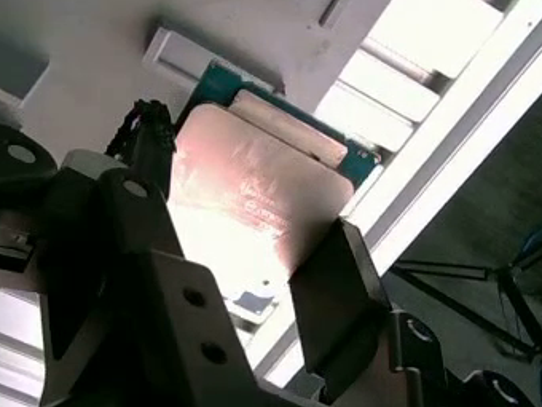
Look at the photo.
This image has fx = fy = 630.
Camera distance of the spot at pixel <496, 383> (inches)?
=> approximately 4.5in
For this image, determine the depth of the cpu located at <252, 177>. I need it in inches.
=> approximately 5.8in
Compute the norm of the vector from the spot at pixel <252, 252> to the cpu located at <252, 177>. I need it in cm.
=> approximately 2.1cm
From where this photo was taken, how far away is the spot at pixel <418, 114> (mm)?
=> approximately 290mm
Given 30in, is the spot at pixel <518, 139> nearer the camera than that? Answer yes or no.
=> no
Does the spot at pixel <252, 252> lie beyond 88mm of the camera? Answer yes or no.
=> yes
